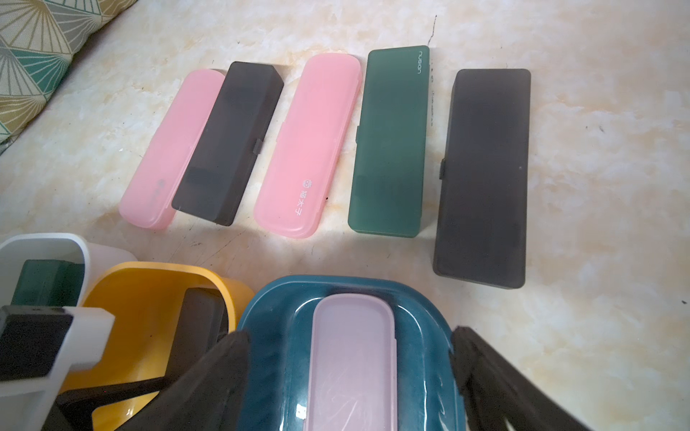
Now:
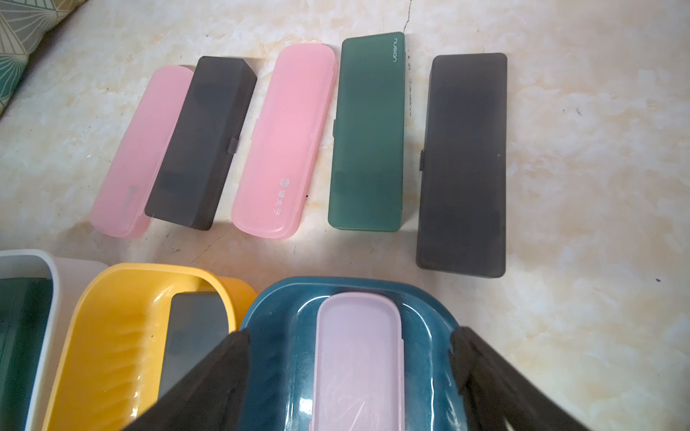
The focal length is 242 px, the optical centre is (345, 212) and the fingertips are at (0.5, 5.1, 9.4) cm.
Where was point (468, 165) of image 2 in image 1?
[489, 176]
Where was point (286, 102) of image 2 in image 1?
[312, 108]
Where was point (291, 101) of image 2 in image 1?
[316, 106]
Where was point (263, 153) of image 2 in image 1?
[288, 155]
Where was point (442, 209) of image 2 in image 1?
[461, 218]
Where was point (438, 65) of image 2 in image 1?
[461, 78]
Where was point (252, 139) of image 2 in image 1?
[277, 141]
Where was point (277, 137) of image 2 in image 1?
[301, 140]
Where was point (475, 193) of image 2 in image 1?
[496, 204]
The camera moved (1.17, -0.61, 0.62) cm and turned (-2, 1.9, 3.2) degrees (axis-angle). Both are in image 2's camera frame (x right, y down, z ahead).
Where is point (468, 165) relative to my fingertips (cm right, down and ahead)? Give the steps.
In image 1: (489, 176)
Lens distortion: small
With the camera's turn undone = (489, 176) rotated by (2, -1.9, -3.2) degrees = (477, 160)
Parallax in x = 477 − 468 = 9 px, too small to triangulate
Depth by eye ≈ 22.2 cm
Right of the camera ≈ 11.3 cm
Down from the camera ≈ -4.1 cm
From the fingertips = (right, down, depth) − fingertips = (11.3, -4.1, 22.2) − (0.5, 5.1, 9.4) = (10.8, -9.2, 12.8) cm
Is that point where the fingertips would close? no
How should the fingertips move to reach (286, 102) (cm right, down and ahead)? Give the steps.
In image 1: (312, 108)
Lens distortion: small
With the camera's turn undone = (312, 108) rotated by (2, -1.9, -3.2) degrees = (297, 100)
Parallax in x = 297 − 286 = 11 px
Pixels from centre = 297 − 345 = -48 px
Depth = (focal length × move right − pixels from centre × move ahead) ÷ parallax = (242 × 1.17 − (-48) × 0.62) ÷ 11 = (283.14 − (-29.76)) ÷ 11 = 312.9 ÷ 11 = 28.4 cm
Right of the camera ≈ -7.0 cm
Down from the camera ≈ -12.1 cm
From the fingertips = (right, down, depth) − fingertips = (-7.0, -12.1, 28.4) − (0.5, 5.1, 9.4) = (-7.5, -17.2, 19.0) cm
Is that point where the fingertips would close? no
